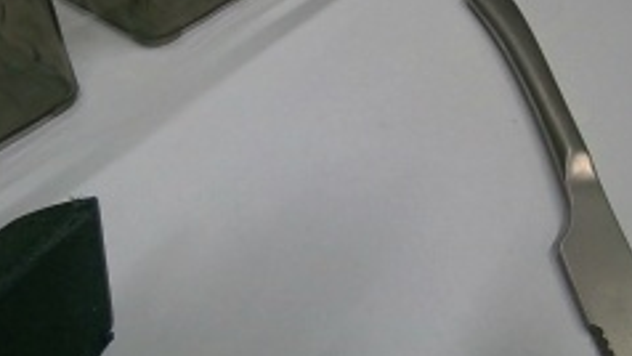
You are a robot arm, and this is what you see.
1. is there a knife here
yes
